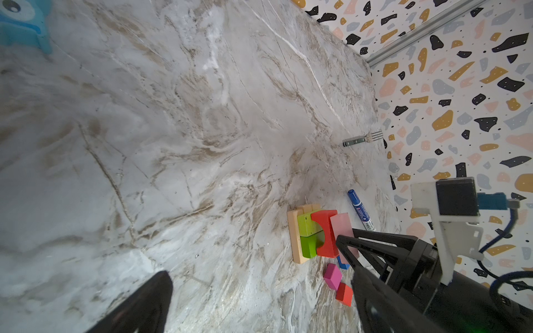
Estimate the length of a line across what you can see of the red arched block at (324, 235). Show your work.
Actual size ≈ 6.4 cm
Edge pixels: (323, 210), (325, 256)
Apparent size = sqrt((325 - 323)^2 + (256 - 210)^2) = 46 px
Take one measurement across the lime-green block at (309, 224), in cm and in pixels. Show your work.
Actual size ≈ 3.1 cm
Edge pixels: (307, 213), (311, 234)
Apparent size = sqrt((311 - 307)^2 + (234 - 213)^2) = 21 px
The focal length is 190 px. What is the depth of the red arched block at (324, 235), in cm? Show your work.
Distance from the camera = focal length * actual size / apparent size = 190 * 6.4 / 46 = 26.4 cm
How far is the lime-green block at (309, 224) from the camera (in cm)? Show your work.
Distance from the camera = focal length * actual size / apparent size = 190 * 3.1 / 21 = 28.0 cm
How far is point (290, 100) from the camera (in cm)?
35.5
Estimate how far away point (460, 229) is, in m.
0.175
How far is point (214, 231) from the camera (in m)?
0.223
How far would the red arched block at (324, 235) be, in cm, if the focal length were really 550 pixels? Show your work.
Distance from the camera = focal length * actual size / apparent size = 550 * 6.4 / 46 = 76.5 cm
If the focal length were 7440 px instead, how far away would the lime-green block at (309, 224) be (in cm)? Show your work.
Distance from the camera = focal length * actual size / apparent size = 7440 * 3.1 / 21 = 1098.3 cm
